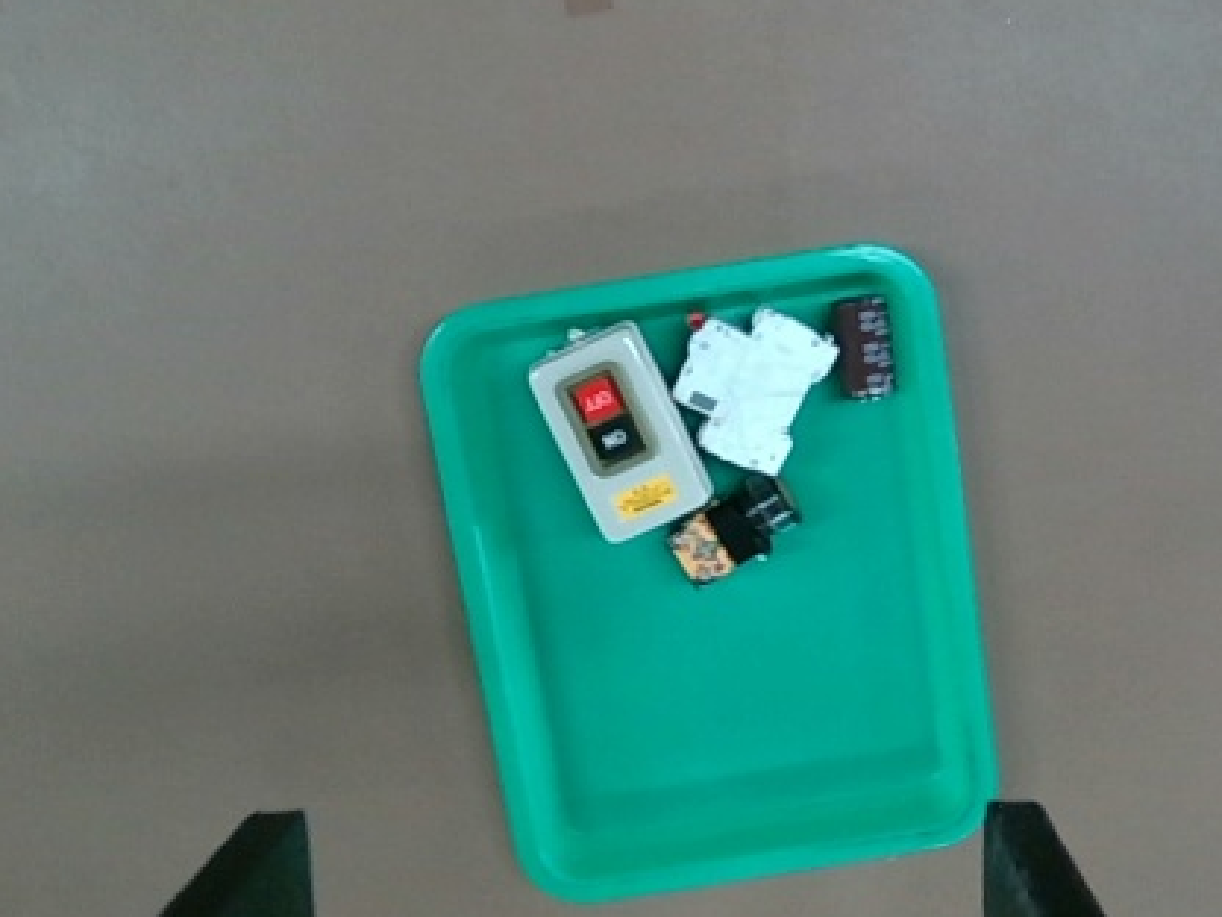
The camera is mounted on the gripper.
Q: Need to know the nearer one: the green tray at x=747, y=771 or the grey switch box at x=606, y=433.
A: the grey switch box
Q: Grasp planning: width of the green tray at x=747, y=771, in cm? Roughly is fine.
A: 27 centimetres
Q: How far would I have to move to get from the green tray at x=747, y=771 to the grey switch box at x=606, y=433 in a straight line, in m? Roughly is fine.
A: 0.22 metres
